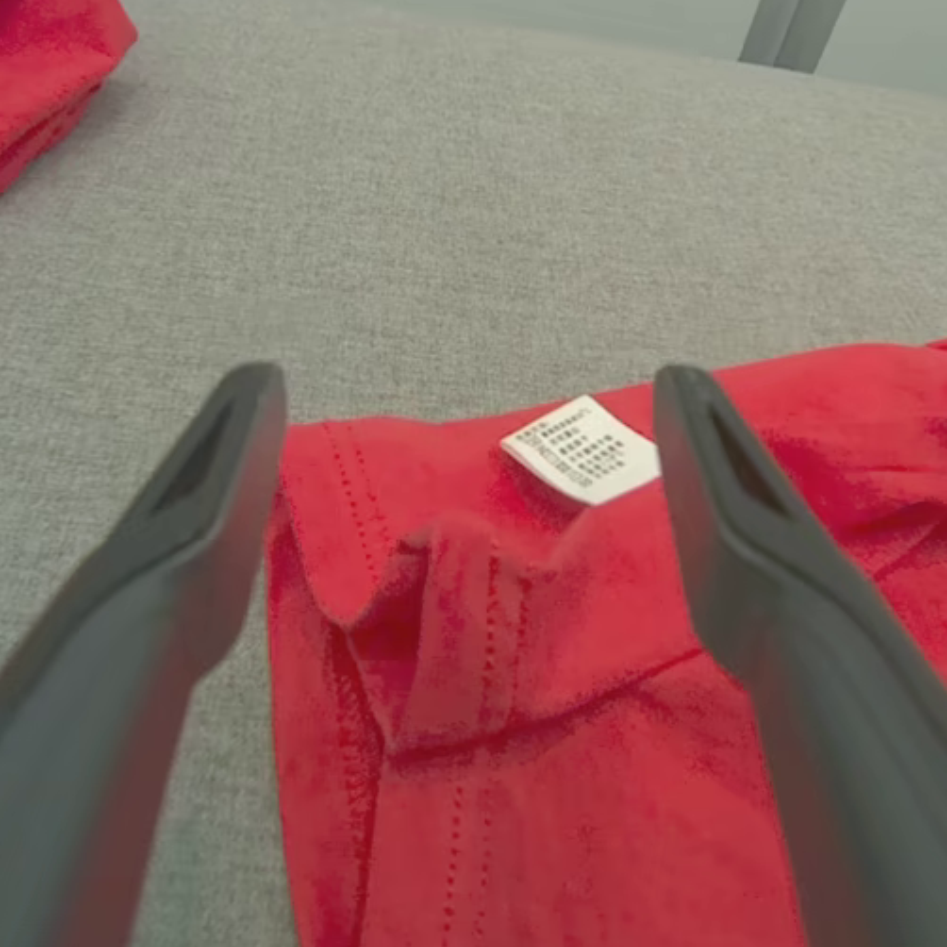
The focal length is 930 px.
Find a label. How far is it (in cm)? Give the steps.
Location: (580, 446)
Opposite edges: (540, 419), (634, 488)
Apparent size = √((634 − 540)² + (488 − 419)²) = 117 px
Actual size ≈ 2.4 cm
Distance = focal length × actual size / apparent size = 930 × 2.4 / 117 = 19.1 cm
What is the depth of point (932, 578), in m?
0.191
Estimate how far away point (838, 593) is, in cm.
7.7
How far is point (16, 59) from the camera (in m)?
0.259
